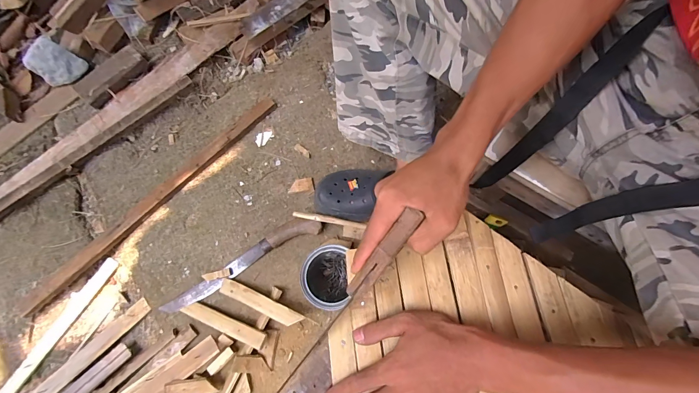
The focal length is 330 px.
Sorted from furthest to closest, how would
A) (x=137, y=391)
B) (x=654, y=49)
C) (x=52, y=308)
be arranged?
(x=52, y=308)
(x=137, y=391)
(x=654, y=49)

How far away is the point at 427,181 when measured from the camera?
0.961 ft

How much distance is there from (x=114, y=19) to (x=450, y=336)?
1.027m

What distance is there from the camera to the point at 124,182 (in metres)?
0.753

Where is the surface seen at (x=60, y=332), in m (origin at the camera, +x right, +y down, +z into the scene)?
(-0.583, 0.274, 0.659)

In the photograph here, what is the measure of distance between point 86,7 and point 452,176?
0.958m

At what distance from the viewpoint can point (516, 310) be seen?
37.5 centimetres

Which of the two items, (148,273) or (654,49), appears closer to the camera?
(654,49)

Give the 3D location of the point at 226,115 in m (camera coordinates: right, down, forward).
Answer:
(-0.303, -0.199, 0.804)

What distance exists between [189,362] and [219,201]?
320 millimetres

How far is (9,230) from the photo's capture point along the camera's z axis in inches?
28.43

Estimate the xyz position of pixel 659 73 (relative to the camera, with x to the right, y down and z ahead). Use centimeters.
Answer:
(30.1, -12.0, 31.7)

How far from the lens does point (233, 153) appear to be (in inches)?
30.30

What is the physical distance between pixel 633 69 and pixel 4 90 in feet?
3.858

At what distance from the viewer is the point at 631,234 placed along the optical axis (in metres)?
0.324

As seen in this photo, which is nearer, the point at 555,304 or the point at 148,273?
the point at 555,304

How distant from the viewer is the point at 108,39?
82.9 centimetres

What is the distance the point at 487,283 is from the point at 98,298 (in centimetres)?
76.2

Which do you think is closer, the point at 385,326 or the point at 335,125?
the point at 385,326

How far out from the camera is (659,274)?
298 millimetres

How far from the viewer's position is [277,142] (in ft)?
2.560

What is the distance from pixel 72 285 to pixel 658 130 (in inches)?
38.92

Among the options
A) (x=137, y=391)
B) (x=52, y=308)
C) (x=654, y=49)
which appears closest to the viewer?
(x=654, y=49)
